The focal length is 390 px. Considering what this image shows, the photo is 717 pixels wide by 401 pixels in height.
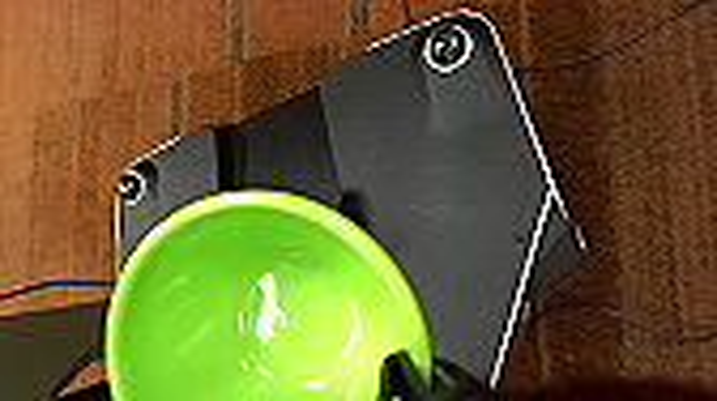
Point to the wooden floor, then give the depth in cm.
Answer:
[66, 130], 111.1 cm

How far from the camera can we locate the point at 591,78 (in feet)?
2.111

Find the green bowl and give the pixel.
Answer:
(258, 305)

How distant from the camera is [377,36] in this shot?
0.787 metres

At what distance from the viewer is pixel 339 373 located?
0.155 m

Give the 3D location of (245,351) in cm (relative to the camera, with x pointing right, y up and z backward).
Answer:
(-4.6, -6.3, -15.9)

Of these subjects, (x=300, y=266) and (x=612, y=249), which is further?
(x=612, y=249)

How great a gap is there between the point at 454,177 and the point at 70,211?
44.16 inches

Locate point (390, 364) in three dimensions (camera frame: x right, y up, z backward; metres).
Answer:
(0.011, -0.053, -0.123)

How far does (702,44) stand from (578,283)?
41.7cm

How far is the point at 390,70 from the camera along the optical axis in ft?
1.573

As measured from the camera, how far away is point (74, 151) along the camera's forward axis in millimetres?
1091

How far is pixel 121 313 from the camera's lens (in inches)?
5.60

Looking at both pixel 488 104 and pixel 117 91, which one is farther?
pixel 117 91

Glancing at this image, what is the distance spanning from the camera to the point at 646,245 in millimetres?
602

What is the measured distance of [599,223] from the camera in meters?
0.625

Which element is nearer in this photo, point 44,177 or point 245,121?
point 245,121

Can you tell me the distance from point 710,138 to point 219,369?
0.748 metres

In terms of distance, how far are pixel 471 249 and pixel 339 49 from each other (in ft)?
1.899
